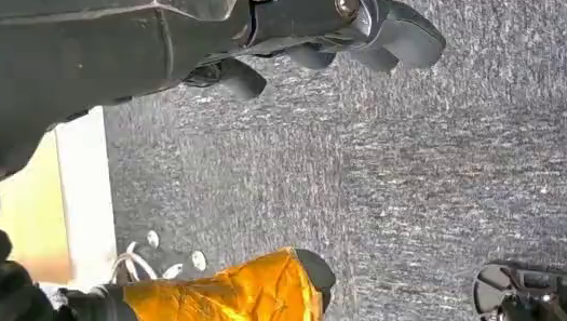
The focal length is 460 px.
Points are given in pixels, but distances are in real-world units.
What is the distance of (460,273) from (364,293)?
0.18m

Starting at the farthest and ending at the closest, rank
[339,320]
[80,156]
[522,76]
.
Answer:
1. [80,156]
2. [339,320]
3. [522,76]

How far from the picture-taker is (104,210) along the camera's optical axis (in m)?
1.35

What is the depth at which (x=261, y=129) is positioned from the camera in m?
0.88

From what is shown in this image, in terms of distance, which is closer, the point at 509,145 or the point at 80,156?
the point at 509,145

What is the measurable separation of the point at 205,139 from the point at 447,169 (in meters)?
0.55

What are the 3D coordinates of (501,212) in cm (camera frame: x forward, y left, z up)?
(57.5, -28.4, -6.7)

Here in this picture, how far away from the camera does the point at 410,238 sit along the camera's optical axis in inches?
26.62

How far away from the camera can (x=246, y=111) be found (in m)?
0.91

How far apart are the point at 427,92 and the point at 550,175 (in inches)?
7.70

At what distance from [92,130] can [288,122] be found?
738mm

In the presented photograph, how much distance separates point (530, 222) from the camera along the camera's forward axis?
55.0 centimetres

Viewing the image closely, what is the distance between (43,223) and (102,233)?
149 mm

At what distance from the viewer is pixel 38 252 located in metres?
1.27

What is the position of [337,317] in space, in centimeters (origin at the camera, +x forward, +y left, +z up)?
(79.9, -9.6, -27.7)

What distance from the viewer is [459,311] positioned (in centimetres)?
63.2

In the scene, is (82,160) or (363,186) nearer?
(363,186)

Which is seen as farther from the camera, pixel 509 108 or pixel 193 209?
pixel 193 209

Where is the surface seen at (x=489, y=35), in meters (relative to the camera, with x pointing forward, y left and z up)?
(0.567, -0.259, 0.157)

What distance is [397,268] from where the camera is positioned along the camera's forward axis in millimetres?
699

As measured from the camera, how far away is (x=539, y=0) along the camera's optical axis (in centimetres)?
52.2

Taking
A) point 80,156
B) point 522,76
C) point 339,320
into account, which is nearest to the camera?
point 522,76
